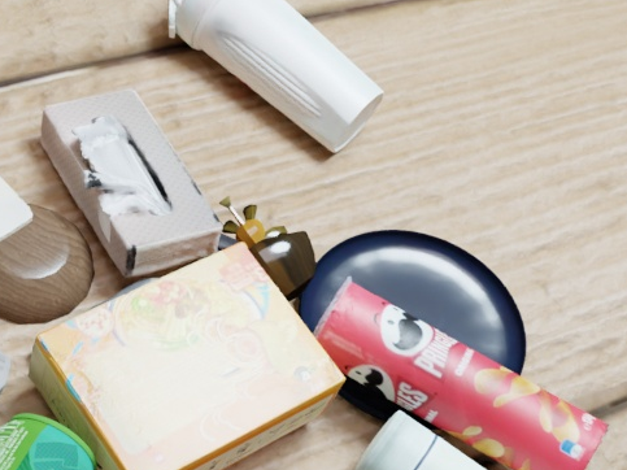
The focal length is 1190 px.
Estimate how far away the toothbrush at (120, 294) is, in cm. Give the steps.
Edge pixels: (36, 342), (186, 263)
True span across the view ≈ 14.0 cm
Span in the image = sqrt((186 - 36)^2 + (342 - 263)^2) = 170 px
Distance = focal length * true span / span in the image = 1190 * 14.0 / 170 = 98.0 cm
